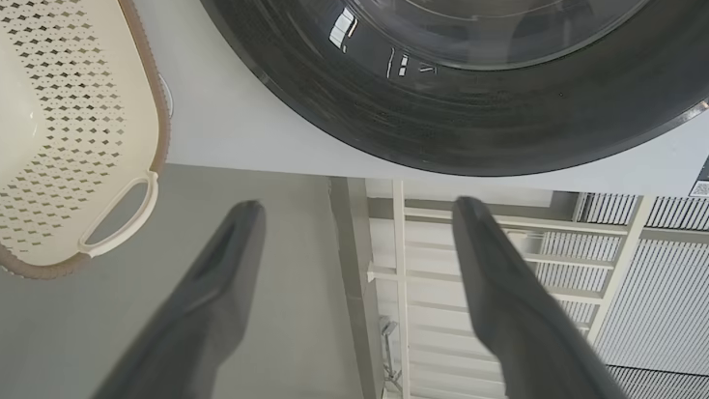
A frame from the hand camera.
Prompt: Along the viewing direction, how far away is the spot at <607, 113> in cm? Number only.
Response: 39.5

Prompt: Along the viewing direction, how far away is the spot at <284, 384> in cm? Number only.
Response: 141.1

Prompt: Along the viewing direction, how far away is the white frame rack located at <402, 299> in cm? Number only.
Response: 218.4

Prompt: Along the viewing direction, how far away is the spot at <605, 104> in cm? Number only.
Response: 39.3

